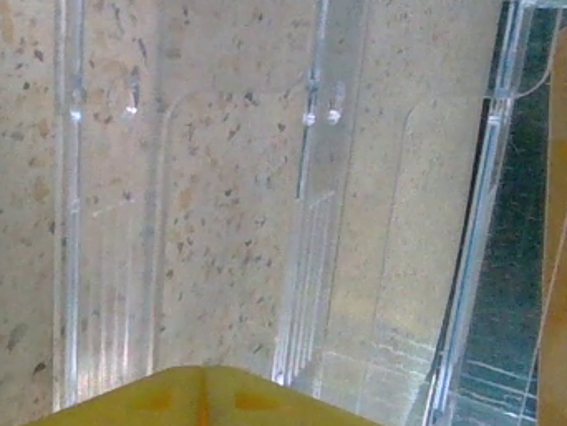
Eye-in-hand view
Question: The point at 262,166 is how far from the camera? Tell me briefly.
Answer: Roughly 14.1 cm from the viewpoint.

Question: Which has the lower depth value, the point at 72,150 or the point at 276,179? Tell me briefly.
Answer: That would be the point at 72,150.

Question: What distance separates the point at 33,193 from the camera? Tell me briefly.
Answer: Estimated at 7.8 cm.

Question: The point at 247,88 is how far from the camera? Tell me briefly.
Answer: I'd estimate 12.6 cm.

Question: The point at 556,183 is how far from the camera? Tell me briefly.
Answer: The camera is 12.3 cm from the point at 556,183.

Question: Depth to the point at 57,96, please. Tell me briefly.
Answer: The point at 57,96 sits about 7.8 cm away.

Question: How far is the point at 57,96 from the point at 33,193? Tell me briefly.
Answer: It's about 1.3 cm.

